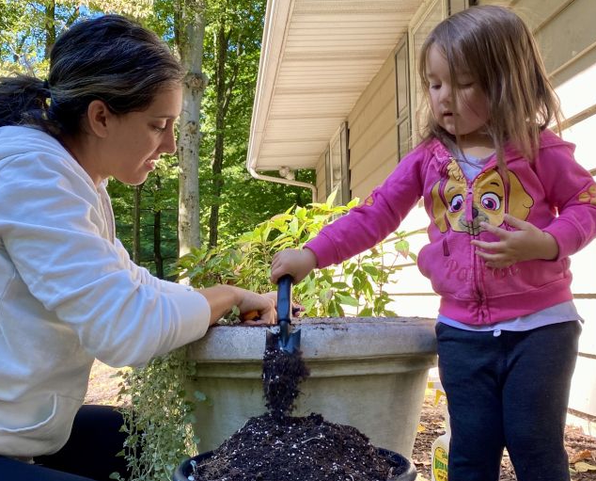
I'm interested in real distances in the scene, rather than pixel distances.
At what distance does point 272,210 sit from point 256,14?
16.6 feet

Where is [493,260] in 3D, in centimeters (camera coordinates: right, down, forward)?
(43, 4, 152)

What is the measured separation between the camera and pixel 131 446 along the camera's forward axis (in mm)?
1815

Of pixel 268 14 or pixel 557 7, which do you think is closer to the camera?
pixel 557 7

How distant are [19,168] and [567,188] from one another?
121 centimetres

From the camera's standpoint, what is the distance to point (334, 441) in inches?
50.4

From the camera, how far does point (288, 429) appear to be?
1323 millimetres

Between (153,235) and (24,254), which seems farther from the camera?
(153,235)

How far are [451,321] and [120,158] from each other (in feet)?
2.89

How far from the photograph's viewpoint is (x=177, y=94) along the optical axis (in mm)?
1626

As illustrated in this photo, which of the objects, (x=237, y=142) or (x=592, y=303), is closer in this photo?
(x=592, y=303)

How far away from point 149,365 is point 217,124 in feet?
55.5

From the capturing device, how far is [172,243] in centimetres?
2179

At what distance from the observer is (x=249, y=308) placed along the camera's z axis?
1.68 meters

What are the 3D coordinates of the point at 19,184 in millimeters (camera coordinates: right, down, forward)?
(-539, -107, 1338)

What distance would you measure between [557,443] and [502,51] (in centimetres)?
92

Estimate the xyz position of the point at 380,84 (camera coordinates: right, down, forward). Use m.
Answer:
(0.92, -1.74, 7.68)

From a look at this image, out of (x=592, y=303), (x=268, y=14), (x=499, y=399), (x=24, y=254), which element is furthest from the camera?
(x=268, y=14)

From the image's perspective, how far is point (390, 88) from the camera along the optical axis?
7075mm

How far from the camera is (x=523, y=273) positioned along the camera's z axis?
159 centimetres

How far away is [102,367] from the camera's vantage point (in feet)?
25.1

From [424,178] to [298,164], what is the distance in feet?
39.3

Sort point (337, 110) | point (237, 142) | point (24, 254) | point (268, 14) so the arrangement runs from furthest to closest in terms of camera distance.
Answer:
point (237, 142)
point (337, 110)
point (268, 14)
point (24, 254)
